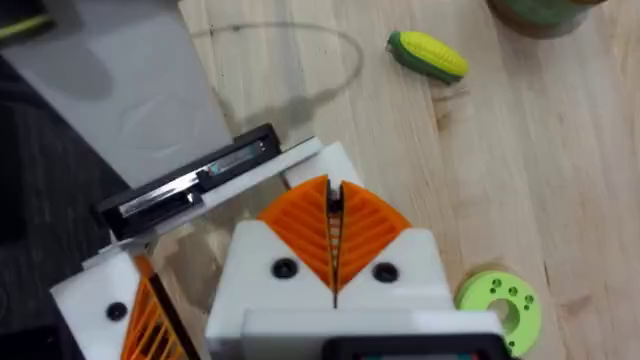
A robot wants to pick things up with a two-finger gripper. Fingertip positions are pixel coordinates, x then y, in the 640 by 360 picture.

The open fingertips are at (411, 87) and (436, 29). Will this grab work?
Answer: Yes

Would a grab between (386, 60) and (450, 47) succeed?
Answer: Yes

